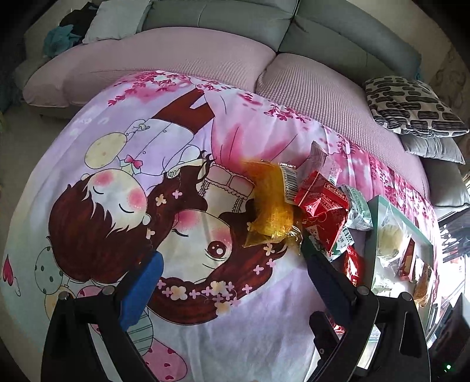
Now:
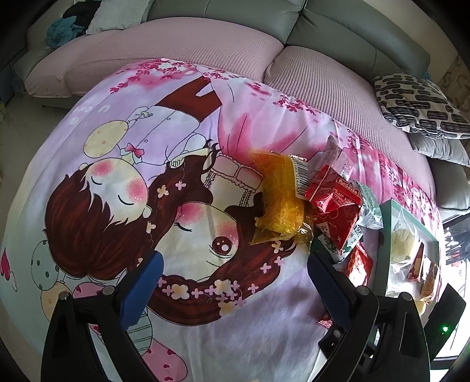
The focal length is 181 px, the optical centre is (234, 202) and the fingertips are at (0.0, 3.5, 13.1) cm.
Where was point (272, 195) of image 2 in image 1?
[262, 201]
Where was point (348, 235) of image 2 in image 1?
[336, 237]
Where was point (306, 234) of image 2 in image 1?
[296, 236]
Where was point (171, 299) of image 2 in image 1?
[170, 300]
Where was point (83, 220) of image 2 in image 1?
[86, 227]
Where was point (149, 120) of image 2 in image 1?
[146, 133]
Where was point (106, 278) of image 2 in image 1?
[108, 281]
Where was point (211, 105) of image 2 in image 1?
[205, 117]
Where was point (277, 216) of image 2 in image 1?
[268, 220]
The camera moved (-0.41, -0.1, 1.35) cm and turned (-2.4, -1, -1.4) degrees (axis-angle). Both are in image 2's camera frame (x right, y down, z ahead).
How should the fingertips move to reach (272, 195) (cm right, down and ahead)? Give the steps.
Same point in image 1: (262, 201)
Lens distortion: small
Without the rotation = (262, 201) rotated by (2.4, 1, 1.4) degrees = (265, 194)
Parallax in x = 265 - 272 = -7 px, too small to triangulate
Estimated depth ≈ 17.6 cm
Right of the camera = (x - centre x) * depth / focal length = (272 - 234) * 17.6 / 181 = 3.7 cm
Down from the camera = (y - centre y) * depth / focal length = (195 - 202) * 17.6 / 181 = -0.7 cm
Offset = (right, down, depth) - fingertips = (3.7, -0.7, 17.6) - (0.0, 3.5, 13.1) = (3.7, -4.2, 4.5) cm
Between the fingers? no
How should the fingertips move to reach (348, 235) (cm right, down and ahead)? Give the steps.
Same point in image 1: (336, 237)
Lens distortion: too large to triangulate
Estimated depth ≈ 15.2 cm
Right of the camera ≈ 11.4 cm
Down from the camera ≈ 3.3 cm
Offset = (right, down, depth) - fingertips = (11.4, 3.3, 15.2) - (0.0, 3.5, 13.1) = (11.4, -0.2, 2.1) cm
Between the fingers? no
